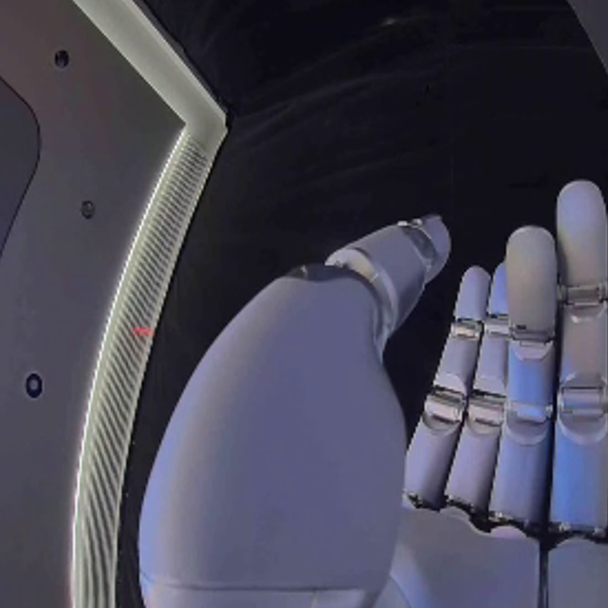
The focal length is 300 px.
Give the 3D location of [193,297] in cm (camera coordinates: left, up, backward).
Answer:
(48.3, 2.7, -129.2)

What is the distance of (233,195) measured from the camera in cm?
134.1

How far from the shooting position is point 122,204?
58.28 inches

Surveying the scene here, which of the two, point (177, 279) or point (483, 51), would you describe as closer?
point (483, 51)

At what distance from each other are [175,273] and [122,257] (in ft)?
1.025

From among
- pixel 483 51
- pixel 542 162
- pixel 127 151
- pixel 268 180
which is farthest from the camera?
pixel 127 151

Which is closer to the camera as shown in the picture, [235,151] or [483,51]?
[483,51]

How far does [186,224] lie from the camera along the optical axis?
1.619m

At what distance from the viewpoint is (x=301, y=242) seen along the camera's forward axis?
0.949 m

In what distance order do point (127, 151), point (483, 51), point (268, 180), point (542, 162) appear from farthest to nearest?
point (127, 151) → point (268, 180) → point (483, 51) → point (542, 162)

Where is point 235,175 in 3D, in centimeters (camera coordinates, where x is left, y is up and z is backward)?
(33.9, 48.4, -139.9)

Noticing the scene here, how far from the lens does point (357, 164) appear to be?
35.50 inches

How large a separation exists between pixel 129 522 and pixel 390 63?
6.420 ft

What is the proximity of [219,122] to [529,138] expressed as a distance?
69.49 inches

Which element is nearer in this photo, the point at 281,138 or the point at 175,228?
the point at 281,138

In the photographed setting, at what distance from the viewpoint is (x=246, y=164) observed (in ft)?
4.477

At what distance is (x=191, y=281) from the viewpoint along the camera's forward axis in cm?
134.6

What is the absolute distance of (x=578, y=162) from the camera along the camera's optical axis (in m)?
0.468

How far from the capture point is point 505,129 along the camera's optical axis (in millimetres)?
614

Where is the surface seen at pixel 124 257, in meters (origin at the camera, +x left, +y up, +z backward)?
(0.948, 0.202, -1.471)

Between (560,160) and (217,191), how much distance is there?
1409mm

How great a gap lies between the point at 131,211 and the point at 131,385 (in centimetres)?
72.0

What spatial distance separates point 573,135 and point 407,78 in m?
0.579
